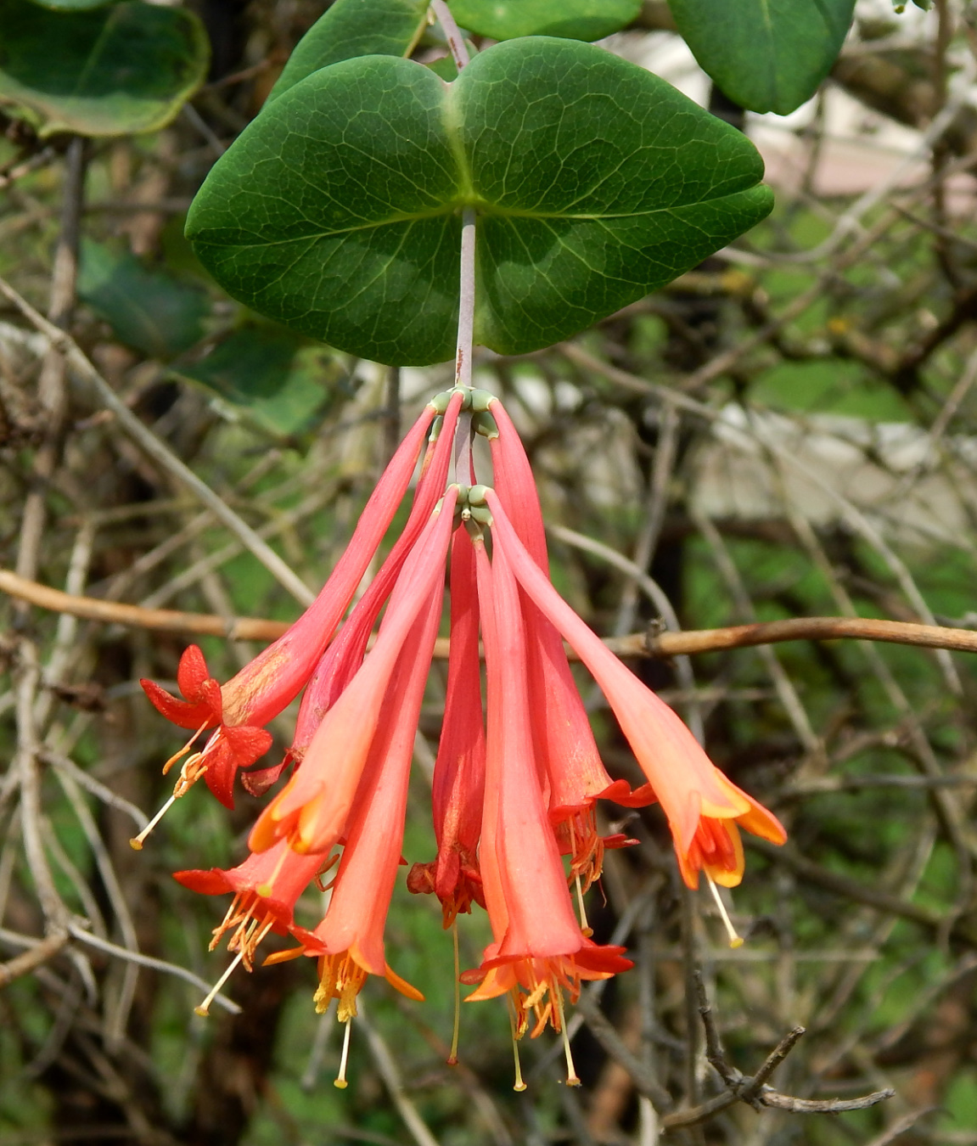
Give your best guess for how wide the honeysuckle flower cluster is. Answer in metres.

0.070 meters.

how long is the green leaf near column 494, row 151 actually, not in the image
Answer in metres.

0.062 meters.

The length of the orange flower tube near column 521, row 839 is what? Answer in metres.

0.054 meters.

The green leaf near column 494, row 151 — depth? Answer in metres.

0.192 meters.

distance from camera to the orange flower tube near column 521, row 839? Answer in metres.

0.179 meters.

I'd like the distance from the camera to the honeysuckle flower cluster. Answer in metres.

0.195 meters.

